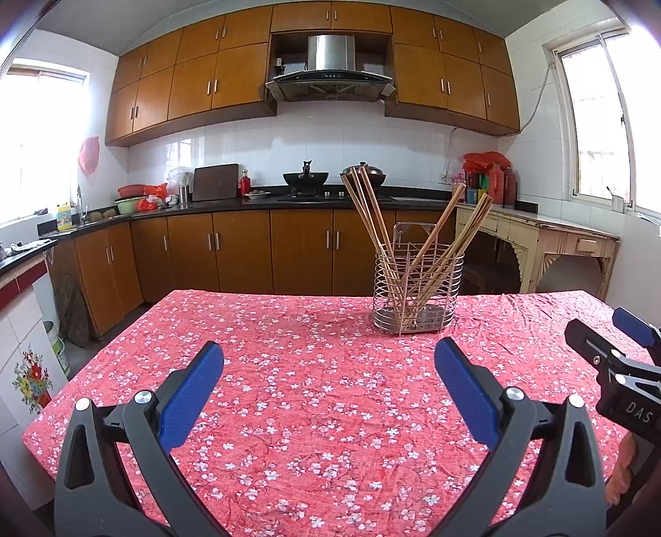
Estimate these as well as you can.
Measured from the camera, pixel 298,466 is 0.170m away.
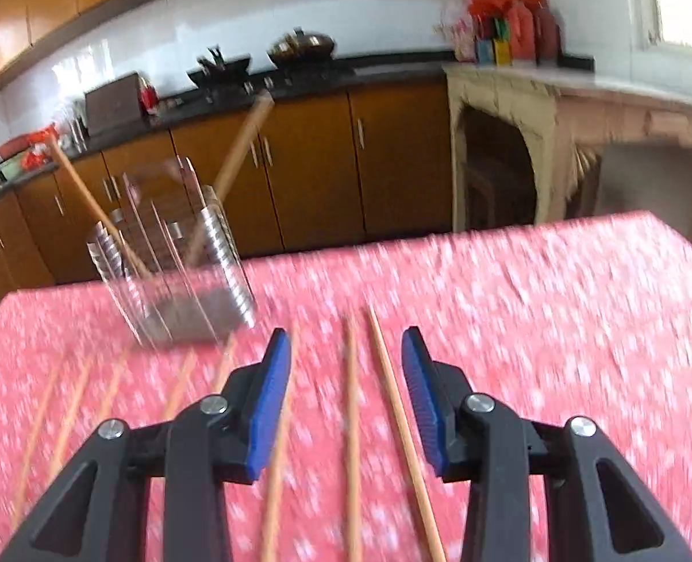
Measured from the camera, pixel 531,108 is 0.605m away.
